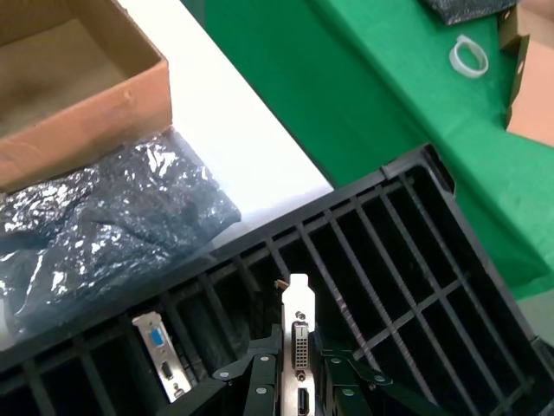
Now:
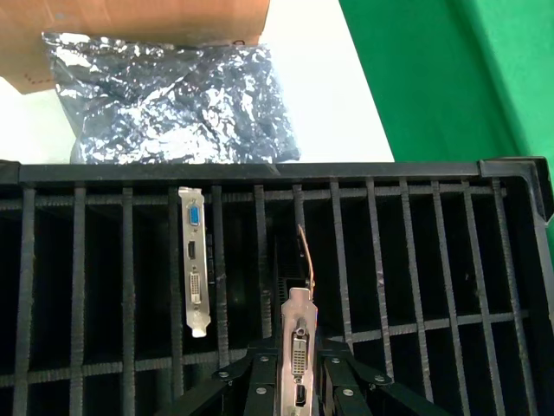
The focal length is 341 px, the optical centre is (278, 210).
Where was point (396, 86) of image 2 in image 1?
[304, 102]
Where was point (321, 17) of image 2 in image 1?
[218, 78]
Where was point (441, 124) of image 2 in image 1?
[355, 125]
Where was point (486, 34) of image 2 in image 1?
[364, 42]
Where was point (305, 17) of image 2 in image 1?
[204, 83]
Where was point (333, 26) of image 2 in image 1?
[232, 82]
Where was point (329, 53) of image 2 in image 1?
[237, 109]
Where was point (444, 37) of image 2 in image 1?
[330, 52]
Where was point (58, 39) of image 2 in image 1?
out of view
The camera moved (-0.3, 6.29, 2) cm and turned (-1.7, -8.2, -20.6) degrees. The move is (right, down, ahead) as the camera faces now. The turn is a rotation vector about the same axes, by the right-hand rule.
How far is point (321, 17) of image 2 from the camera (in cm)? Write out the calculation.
Match in image 1: (218, 78)
Lens distortion: small
Corrected for the turn = (218, 78) rotated by (1.7, 8.2, 20.6) degrees = (318, 63)
Shift in y = 63 - 17 = 46 px
Pixels from centre = 63 - 210 = -147 px
Depth = (focal length × move down - pixels from centre × move ahead) / shift = (341 × 6.29 - (-147) × 2) / 46 = (2144.89 - (-294)) / 46 = 2438.89 / 46 = 53.0 cm
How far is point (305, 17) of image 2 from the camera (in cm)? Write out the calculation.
Match in image 1: (204, 83)
Lens distortion: small
Corrected for the turn = (204, 83) rotated by (1.7, 8.2, 20.6) degrees = (303, 64)
Shift in y = 64 - 17 = 47 px
Pixels from centre = 64 - 210 = -146 px
Depth = (focal length × move down - pixels from centre × move ahead) / shift = (341 × 6.29 - (-146) × 2) / 47 = (2144.89 - (-292)) / 47 = 2436.89 / 47 = 51.8 cm
